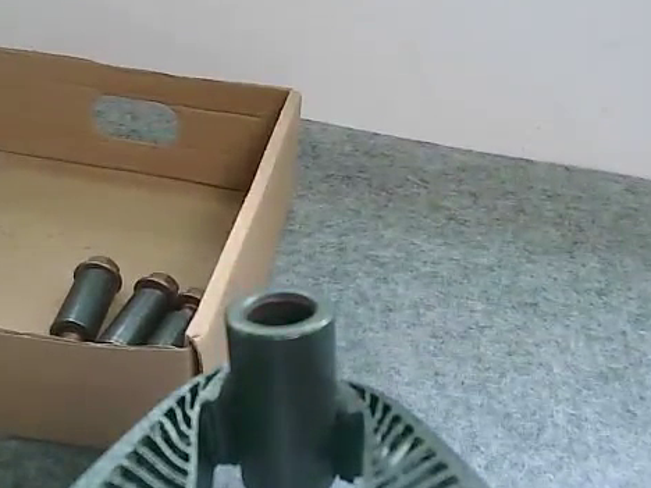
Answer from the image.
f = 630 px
[request] How far is pixel x=39, y=93 beyond pixel x=242, y=285 as seen from the camera, in inches?
[reply] 5.1 in
[request] the depth at pixel x=276, y=437, in inches?
[reply] 4.4 in
[request] Is pixel x=543, y=20 nearer than 32 in to the camera or not? Reply YES or NO.
[reply] YES
[request] Tell me the distance between pixel x=577, y=86 and pixel x=276, y=437. Report lengths in inches.
[reply] 14.7 in
